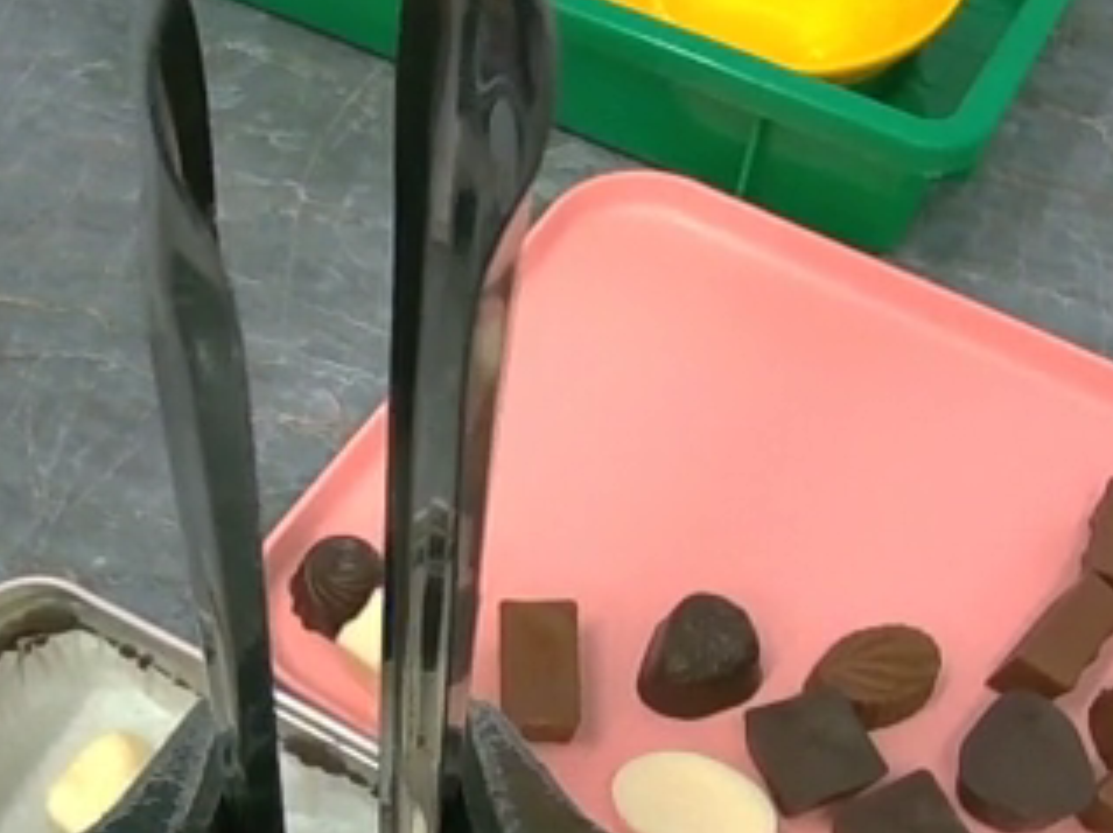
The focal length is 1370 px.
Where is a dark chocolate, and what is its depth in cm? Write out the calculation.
Pixel: (705, 652)
Edges: (686, 718), (726, 599)
Apparent size = √((726 - 686)² + (718 - 599)²) = 126 px
Actual size ≈ 3.3 cm
Distance = focal length × actual size / apparent size = 1370 × 3.3 / 126 = 35.9 cm
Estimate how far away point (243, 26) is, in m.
0.521
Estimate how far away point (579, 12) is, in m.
0.421
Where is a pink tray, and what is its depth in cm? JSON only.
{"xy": [750, 414], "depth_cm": 41.1}
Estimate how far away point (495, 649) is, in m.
0.372
